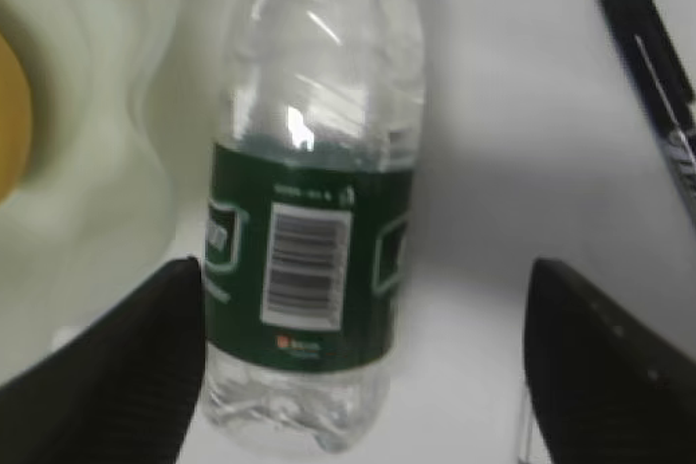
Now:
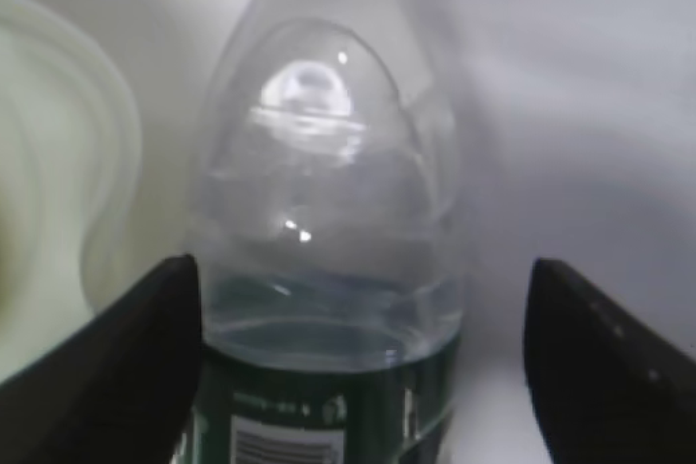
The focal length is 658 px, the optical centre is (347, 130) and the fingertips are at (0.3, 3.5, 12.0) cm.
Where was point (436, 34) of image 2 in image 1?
out of view
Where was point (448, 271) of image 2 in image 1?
[408, 119]
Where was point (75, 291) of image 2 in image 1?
[123, 126]
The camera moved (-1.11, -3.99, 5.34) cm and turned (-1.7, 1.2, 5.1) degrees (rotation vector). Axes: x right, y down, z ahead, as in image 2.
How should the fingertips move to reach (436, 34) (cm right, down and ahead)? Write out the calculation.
Same point in image 1: out of view, so can't triangulate
Depth ≈ 16.0 cm
Right of the camera = (x − centre x) × depth / focal length = (436 − 347) × 16.0 / 658 = 2.2 cm
Down from the camera = (y − centre y) × depth / focal length = (34 − 130) × 16.0 / 658 = -2.3 cm
Offset = (right, down, depth) − fingertips = (2.2, -2.3, 16.0) − (0.3, 3.5, 12.0) = (1.9, -5.8, 4.0) cm
If I closed now, would that point be between the fingertips? no
